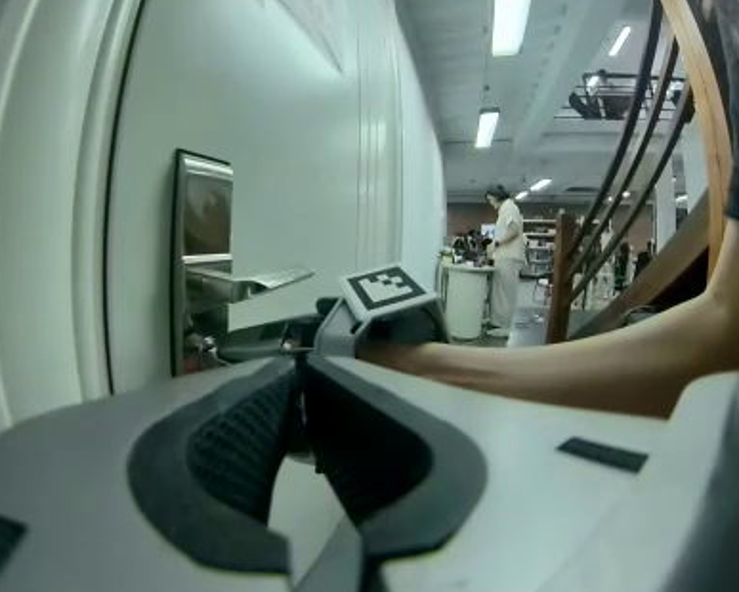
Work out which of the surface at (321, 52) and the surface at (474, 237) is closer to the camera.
The surface at (321, 52).
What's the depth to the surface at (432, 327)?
0.25 m.
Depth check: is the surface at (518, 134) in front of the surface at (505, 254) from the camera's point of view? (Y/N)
N.
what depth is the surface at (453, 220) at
4.40 m.
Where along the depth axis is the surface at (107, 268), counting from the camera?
0.16 m.
